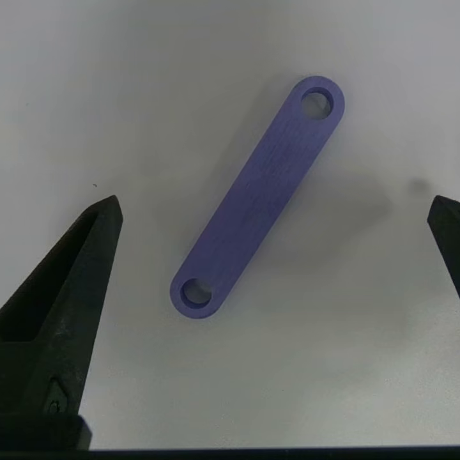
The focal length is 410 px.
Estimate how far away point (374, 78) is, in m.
0.137
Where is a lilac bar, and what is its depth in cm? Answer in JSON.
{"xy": [297, 135], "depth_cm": 13.0}
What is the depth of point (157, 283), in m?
0.144
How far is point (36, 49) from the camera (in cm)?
14.1
